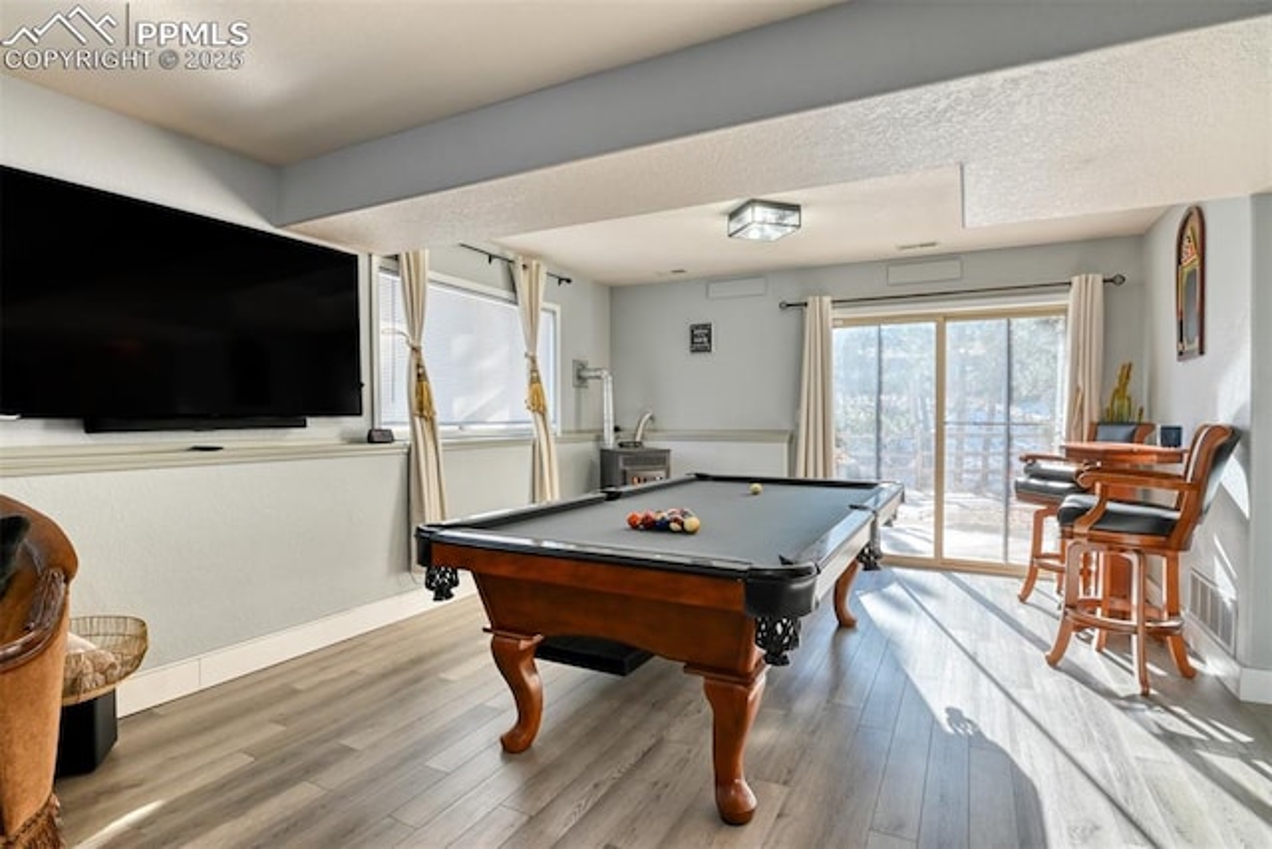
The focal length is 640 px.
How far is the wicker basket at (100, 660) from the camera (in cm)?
212.0
